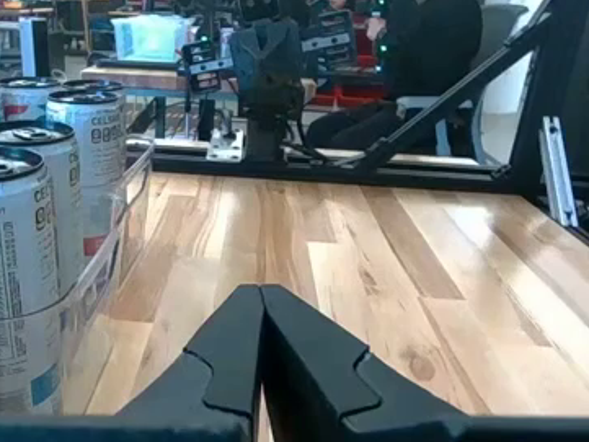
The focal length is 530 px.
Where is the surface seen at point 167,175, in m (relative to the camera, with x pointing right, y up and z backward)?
(-0.186, 0.066, -0.751)

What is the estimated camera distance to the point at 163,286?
43.3 centimetres

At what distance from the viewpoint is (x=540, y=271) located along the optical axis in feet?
2.013

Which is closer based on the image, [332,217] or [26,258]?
[26,258]

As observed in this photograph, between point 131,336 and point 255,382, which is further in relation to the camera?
point 131,336

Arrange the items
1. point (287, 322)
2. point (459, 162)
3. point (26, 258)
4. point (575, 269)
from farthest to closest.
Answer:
point (459, 162) → point (575, 269) → point (26, 258) → point (287, 322)

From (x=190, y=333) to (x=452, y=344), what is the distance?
0.215 metres

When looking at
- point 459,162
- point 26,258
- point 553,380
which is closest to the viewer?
point 26,258

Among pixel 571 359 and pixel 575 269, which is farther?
pixel 575 269

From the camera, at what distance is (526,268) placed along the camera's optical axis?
61.3 centimetres

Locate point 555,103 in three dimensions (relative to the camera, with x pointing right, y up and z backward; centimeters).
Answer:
(38.0, 17.4, -83.9)

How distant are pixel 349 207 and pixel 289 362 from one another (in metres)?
0.648

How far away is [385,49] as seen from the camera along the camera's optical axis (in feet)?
7.366

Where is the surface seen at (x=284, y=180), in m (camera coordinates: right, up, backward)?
(-0.018, 0.062, -0.808)

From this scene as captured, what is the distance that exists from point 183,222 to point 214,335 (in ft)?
1.678

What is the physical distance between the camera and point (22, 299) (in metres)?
0.244

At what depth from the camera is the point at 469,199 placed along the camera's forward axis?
82.4 cm

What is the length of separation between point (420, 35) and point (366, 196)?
64.17 inches

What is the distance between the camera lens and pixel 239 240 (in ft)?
1.806

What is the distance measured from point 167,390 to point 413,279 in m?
0.506

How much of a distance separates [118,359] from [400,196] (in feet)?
1.784

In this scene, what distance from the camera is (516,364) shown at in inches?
17.27

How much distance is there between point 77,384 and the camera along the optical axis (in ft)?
1.029
